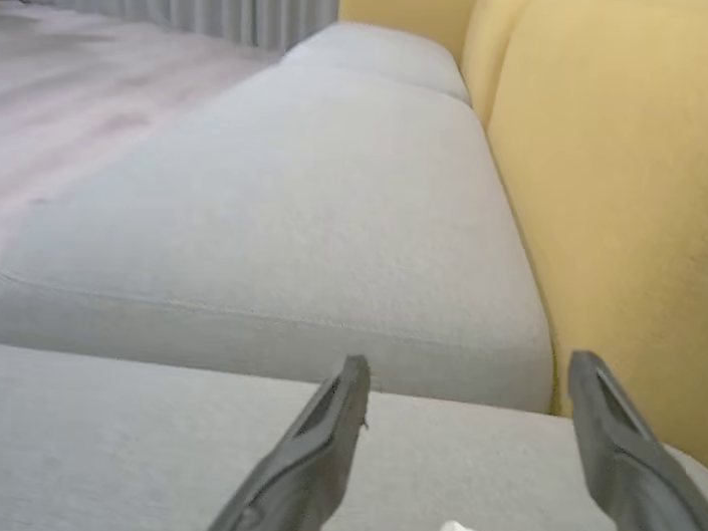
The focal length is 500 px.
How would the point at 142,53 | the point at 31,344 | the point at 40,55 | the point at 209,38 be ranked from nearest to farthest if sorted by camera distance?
1. the point at 31,344
2. the point at 40,55
3. the point at 142,53
4. the point at 209,38

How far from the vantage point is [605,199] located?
0.48 meters

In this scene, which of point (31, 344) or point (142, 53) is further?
point (142, 53)

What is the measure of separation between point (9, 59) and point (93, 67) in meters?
0.30

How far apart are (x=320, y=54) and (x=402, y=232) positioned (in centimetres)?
111.8

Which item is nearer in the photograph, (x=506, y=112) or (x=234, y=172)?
(x=234, y=172)

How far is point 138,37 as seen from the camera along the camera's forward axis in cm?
310.3

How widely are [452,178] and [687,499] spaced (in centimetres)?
74.4

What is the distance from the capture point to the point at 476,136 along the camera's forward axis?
107.1 centimetres

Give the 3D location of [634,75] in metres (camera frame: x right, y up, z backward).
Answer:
(0.283, 0.197, -0.481)

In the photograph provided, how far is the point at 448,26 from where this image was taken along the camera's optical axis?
2411 millimetres

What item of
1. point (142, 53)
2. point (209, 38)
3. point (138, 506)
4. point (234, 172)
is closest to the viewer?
point (138, 506)

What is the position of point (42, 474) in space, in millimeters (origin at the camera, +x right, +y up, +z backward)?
(-148, -101, -258)

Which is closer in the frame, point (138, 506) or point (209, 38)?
point (138, 506)

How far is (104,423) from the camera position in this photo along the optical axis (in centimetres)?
29.3

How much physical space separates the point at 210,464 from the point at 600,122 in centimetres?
51.1

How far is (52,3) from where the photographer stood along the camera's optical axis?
3565mm

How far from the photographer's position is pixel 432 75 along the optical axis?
1.56 metres

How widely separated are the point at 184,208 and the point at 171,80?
2.08 metres

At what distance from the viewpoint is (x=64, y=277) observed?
1.575 feet

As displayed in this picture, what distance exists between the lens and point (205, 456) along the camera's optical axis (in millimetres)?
276

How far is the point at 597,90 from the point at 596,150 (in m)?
0.09

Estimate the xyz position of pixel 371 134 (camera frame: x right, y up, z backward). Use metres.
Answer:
(0.033, 0.220, -0.878)
